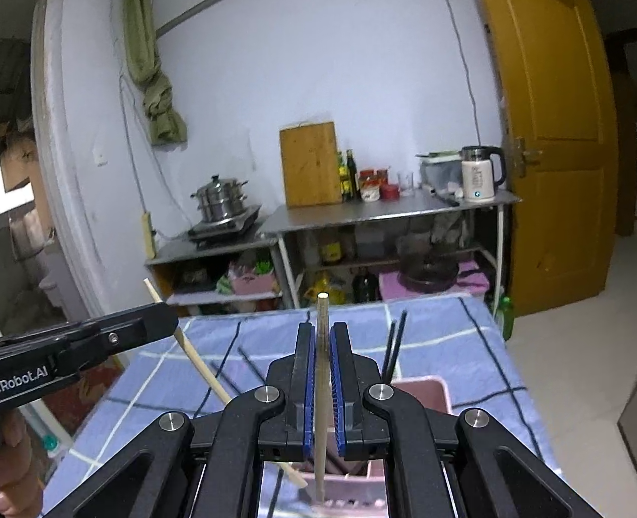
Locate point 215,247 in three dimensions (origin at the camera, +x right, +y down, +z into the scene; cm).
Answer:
(-47.0, -5.1, 135.4)

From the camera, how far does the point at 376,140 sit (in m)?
1.537

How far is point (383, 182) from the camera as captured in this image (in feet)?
5.112

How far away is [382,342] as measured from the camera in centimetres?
54.3

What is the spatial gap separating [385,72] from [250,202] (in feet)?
3.463

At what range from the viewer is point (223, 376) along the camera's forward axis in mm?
522

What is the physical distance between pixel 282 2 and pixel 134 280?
170.5cm

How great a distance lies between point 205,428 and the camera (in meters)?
0.066

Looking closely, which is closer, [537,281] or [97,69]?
[97,69]

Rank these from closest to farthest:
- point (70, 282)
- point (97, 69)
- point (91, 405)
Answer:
1. point (97, 69)
2. point (91, 405)
3. point (70, 282)

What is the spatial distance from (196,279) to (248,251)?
0.369 meters

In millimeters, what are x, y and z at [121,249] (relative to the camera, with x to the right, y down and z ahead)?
(-932, -42, 1248)

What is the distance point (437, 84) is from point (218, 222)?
4.421 feet

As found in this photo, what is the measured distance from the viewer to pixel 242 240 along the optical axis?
1359 mm

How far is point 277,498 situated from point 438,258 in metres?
1.370

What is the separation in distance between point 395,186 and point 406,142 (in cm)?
26.4

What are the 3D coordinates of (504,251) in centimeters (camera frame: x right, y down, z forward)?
(94.9, -3.8, 137.4)

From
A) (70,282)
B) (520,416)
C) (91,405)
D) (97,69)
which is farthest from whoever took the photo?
(70,282)

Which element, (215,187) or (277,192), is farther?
(277,192)

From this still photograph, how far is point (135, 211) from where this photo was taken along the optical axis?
1.353m

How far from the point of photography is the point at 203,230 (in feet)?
4.559

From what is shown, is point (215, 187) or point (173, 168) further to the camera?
point (173, 168)

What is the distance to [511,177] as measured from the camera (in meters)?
1.198
